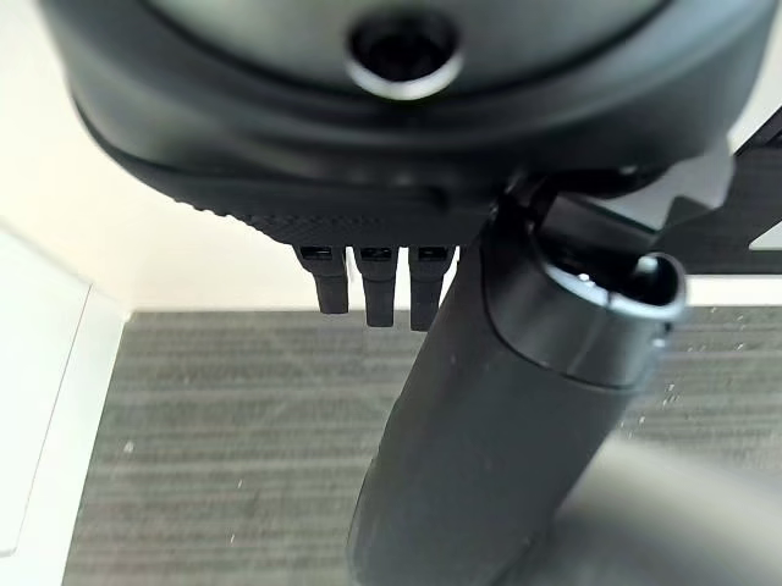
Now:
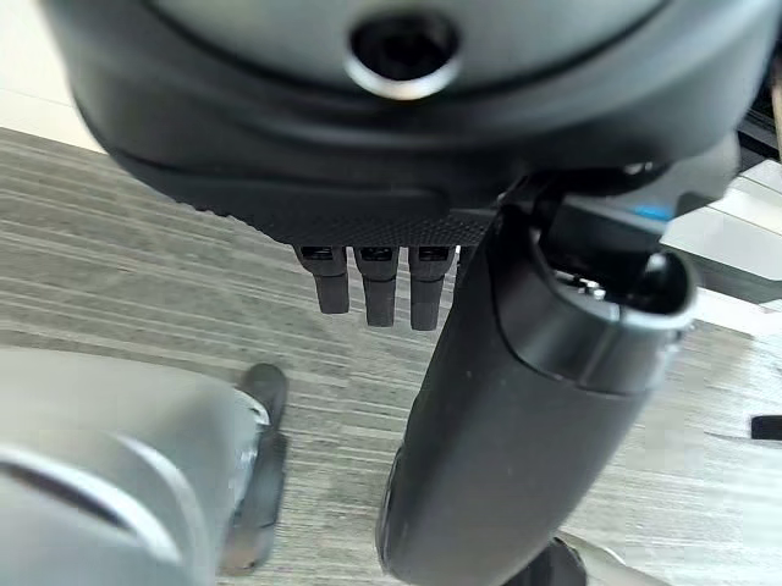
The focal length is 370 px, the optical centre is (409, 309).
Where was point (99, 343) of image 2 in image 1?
[281, 466]
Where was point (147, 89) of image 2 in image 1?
on the gripper
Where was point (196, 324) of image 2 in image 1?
[350, 432]
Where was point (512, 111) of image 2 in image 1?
on the gripper
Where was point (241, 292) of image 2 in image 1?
[379, 395]
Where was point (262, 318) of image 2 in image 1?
hidden
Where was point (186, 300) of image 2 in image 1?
[338, 413]
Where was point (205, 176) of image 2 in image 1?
on the gripper
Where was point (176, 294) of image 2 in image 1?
[330, 410]
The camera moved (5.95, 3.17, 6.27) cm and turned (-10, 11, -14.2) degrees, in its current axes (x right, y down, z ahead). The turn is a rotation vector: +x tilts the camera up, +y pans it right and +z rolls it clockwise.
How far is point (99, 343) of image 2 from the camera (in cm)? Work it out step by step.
Same point in image 1: (281, 466)
Lens distortion: small
Without the rotation = (281, 466) rotated by (10, -11, 14.2) degrees = (175, 360)
Parallax in x = 175 - 99 = 76 px
Pixels from centre = 175 - 409 = -234 px
Depth = (focal length · move right - pixels from centre · move ahead) / parallax = (370 · 5.95 - (-234) · 6.27) / 76 = (2201.5 - (-1467.18)) / 76 = 3668.68 / 76 = 48.3 cm
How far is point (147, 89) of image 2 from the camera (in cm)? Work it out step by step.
Same point in image 1: it moves with the camera, so can't triangulate
Estimated depth ≈ 4.6 cm
